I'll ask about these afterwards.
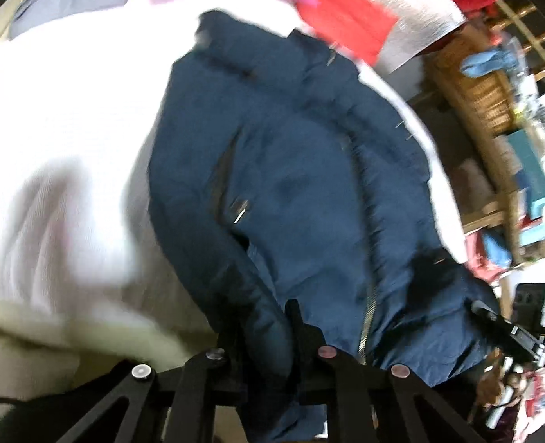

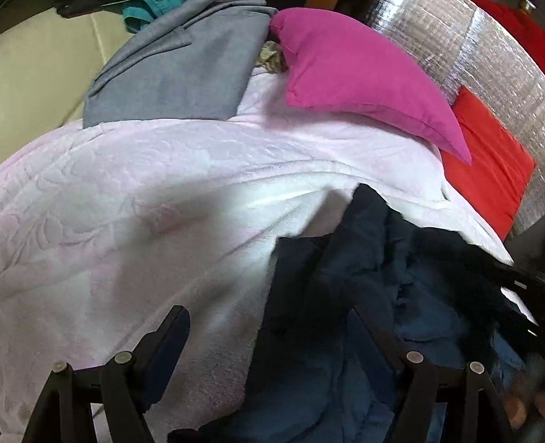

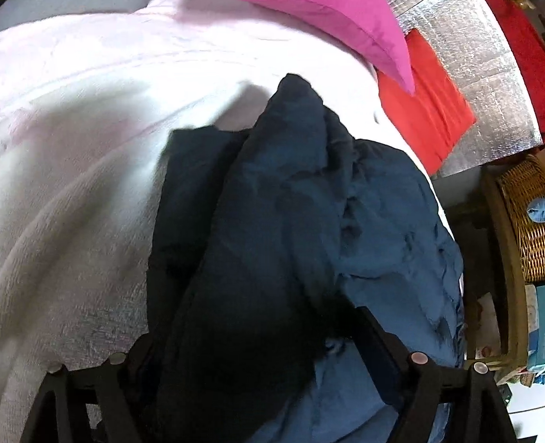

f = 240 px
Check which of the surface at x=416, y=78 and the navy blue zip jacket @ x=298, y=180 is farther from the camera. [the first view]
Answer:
The surface at x=416, y=78.
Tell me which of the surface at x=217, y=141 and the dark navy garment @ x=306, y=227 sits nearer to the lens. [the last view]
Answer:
The dark navy garment @ x=306, y=227.
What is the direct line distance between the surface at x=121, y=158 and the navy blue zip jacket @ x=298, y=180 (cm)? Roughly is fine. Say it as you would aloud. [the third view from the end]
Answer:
Sixteen centimetres.
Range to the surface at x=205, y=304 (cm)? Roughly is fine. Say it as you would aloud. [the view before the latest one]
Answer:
Eighteen centimetres.
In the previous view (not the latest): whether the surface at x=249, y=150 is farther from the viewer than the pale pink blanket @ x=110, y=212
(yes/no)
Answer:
Yes.
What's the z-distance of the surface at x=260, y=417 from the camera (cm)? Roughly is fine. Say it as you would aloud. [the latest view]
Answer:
Six centimetres.
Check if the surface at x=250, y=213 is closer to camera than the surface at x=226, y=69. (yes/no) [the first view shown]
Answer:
Yes.
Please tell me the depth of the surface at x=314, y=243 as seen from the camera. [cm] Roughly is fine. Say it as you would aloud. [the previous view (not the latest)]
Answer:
Nineteen centimetres.
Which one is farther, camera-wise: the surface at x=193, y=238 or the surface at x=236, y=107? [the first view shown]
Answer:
The surface at x=236, y=107.
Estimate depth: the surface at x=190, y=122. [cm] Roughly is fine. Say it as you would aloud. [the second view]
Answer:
Thirty-four centimetres.
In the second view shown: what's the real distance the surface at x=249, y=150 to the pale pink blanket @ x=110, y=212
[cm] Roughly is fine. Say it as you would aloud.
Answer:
Twenty centimetres.
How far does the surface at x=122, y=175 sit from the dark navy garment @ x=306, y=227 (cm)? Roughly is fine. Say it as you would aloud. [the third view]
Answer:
Eleven centimetres.
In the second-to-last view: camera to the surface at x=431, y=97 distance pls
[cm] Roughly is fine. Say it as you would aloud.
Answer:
Thirty-one centimetres.
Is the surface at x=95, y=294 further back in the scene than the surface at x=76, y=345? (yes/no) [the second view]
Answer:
Yes.
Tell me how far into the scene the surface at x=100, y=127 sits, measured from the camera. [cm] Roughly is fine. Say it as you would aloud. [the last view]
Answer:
Twelve centimetres.
